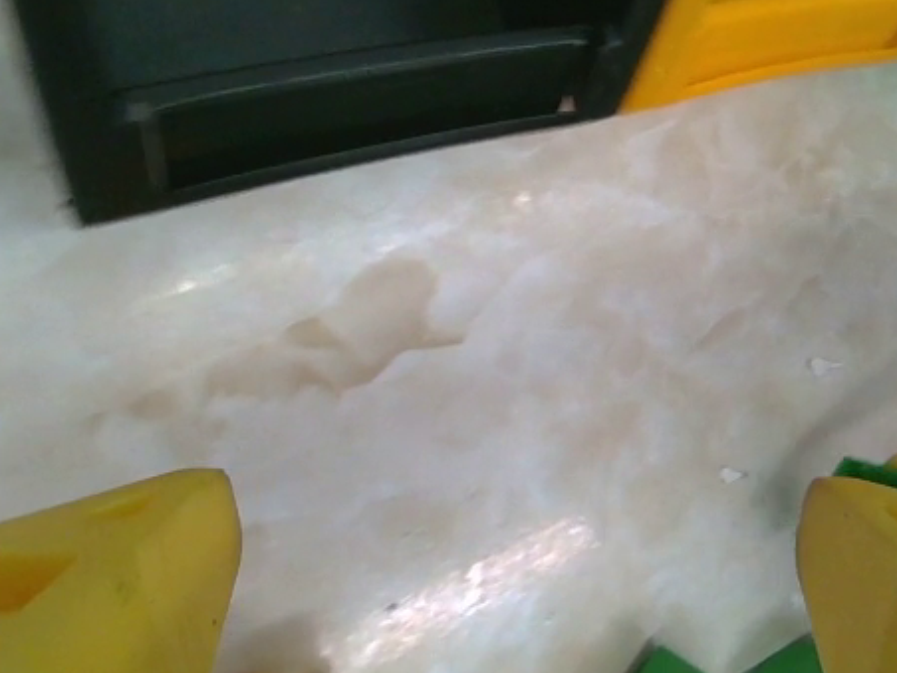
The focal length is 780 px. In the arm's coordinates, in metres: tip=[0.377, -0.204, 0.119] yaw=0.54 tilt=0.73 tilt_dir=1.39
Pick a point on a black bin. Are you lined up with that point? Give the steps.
Black bin: pixel (370, 74)
Where the gripper would land if lowered straight down: (294, 401)
Gap right in the picture: about 0.001 m
Gap up in the picture: about 0.067 m
Picture right, in the arm's axes = (cos(yaw), sin(yaw)) = (cos(0.54), sin(0.54)) = (0.858, 0.514)
Picture up, in the arm's axes = (-sin(yaw), cos(yaw)) = (-0.514, 0.858)
Move = gap right * picture right + gap up * picture up = 0.001 * (0.858, 0.514) + 0.067 * (-0.514, 0.858) = (-0.034, 0.058) m
New position = tip + move = (0.377, -0.204) + (-0.034, 0.058) = (0.343, -0.146) m
Length of the move = sqrt((-0.034)^2 + 0.058^2) = 0.067 m
Lined up (within 0.02 m)? 0.067 >= 0.02, so no
